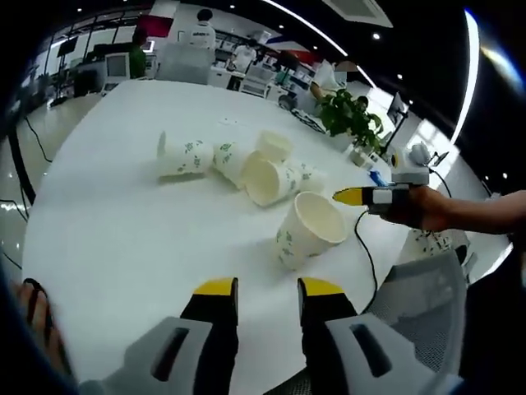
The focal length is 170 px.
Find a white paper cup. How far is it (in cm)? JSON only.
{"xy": [274, 146], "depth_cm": 28.8}
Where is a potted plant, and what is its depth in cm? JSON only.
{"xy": [343, 115], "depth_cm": 68.2}
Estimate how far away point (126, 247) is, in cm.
14.7
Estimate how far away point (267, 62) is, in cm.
377.3
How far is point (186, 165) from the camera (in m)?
0.23
